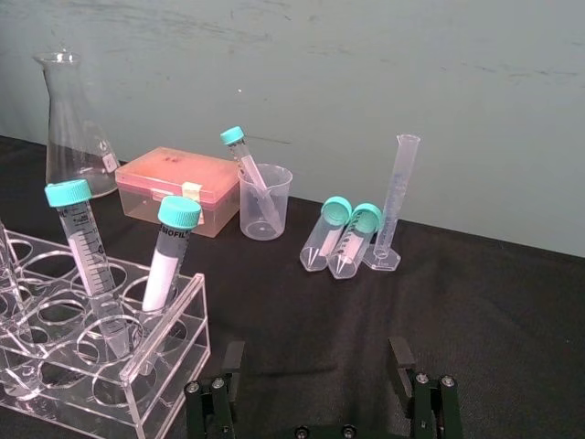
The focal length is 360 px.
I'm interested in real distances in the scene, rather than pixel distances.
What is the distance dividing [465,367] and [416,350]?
3.7 cm

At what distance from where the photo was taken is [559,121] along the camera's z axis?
0.560 meters

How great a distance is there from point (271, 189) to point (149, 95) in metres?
0.547

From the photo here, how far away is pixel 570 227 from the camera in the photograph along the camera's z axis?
63.3 centimetres

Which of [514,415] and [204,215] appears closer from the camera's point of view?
[514,415]

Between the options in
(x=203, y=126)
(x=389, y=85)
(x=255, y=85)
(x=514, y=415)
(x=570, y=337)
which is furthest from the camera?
(x=203, y=126)

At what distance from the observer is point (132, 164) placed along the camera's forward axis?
39.0 centimetres

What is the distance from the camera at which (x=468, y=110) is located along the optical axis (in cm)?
58.9

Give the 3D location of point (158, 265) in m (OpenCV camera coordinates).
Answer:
(-0.074, 0.022, 0.194)

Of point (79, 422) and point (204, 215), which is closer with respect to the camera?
point (79, 422)

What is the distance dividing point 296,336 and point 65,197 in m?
0.184

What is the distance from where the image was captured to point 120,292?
21.5cm

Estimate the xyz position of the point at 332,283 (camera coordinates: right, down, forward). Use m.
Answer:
(0.034, 0.055, 0.338)

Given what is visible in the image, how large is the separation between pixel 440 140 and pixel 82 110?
53.9cm

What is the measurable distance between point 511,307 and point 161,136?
73.4 centimetres

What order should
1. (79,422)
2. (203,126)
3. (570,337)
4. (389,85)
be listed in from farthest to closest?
(203,126)
(389,85)
(570,337)
(79,422)

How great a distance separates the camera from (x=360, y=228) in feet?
1.268

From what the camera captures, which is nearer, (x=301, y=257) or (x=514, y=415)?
(x=514, y=415)

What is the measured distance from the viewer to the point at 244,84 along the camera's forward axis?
0.679 meters

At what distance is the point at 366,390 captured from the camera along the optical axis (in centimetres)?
24.7

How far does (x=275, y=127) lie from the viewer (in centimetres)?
70.4

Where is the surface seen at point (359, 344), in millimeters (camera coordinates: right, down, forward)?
(50, 93, 281)

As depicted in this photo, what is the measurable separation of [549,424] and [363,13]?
57.5 centimetres
